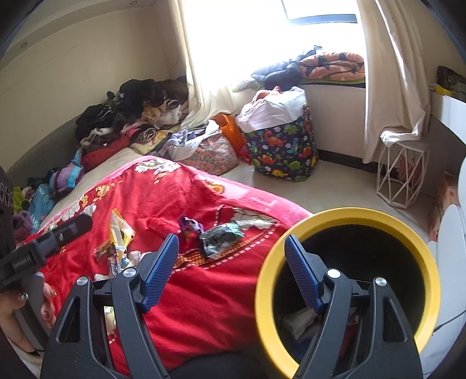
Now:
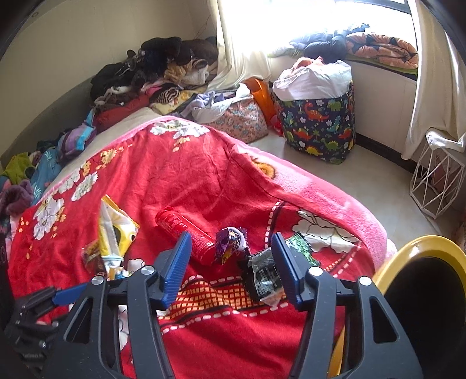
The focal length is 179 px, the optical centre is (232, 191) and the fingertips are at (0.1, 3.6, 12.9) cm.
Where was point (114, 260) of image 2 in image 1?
[120, 249]
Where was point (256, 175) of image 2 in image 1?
[208, 191]
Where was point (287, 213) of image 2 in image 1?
[227, 210]
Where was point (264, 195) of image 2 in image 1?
[213, 202]
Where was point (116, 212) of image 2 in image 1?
[121, 220]
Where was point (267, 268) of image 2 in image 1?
[211, 238]
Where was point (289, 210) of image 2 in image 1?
[227, 208]
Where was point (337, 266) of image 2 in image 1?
[260, 237]
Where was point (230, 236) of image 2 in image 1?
[187, 219]
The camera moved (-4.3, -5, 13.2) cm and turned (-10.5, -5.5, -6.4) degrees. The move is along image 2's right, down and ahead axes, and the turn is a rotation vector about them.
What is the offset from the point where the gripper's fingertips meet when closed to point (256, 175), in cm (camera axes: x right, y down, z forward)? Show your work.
Same point in image 1: (208, 191)
Lens distortion: small
Without the rotation = (208, 191) rotated by (10.5, 5.5, 6.4) degrees = (227, 156)
Parallax in x = 227 - 256 = -29 px
Pixels from centre = 227 - 232 = -5 px
Depth = (focal length × move right - pixels from centre × move ahead) / parallax = (179 × (-4.3) - (-5) × 13.2) / (-29) = (-769.7 - (-66)) / (-29) = -703.7 / (-29) = 24.3 cm
Right of the camera = (x - centre x) × depth / focal length = (256 - 232) × 24.3 / 179 = 3.3 cm
Down from the camera = (y - centre y) × depth / focal length = (175 - 191) × 24.3 / 179 = -2.2 cm
Offset = (right, down, depth) - fingertips = (3.3, -2.2, 24.3) - (0.1, 3.6, 12.9) = (3.2, -5.8, 11.4) cm
If I closed now, would that point be between the fingertips? no
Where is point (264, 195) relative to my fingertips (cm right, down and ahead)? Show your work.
Same point in image 1: (213, 202)
Lens distortion: small
Without the rotation = (213, 202) rotated by (10.5, 5.5, 6.4) degrees = (231, 168)
Parallax in x = 231 - 264 = -33 px
Pixels from centre = 231 - 232 = -1 px
Depth = (focal length × move right - pixels from centre × move ahead) / parallax = (179 × (-4.3) - (-1) × 13.2) / (-33) = (-769.7 - (-13.2)) / (-33) = -756.5 / (-33) = 22.9 cm
Right of the camera = (x - centre x) × depth / focal length = (264 - 232) × 22.9 / 179 = 4.1 cm
Down from the camera = (y - centre y) × depth / focal length = (195 - 191) × 22.9 / 179 = 0.5 cm
Offset = (right, down, depth) - fingertips = (4.1, 0.5, 22.9) - (0.1, 3.6, 12.9) = (4.0, -3.1, 10.0) cm
If I closed now, would that point be between the fingertips? no
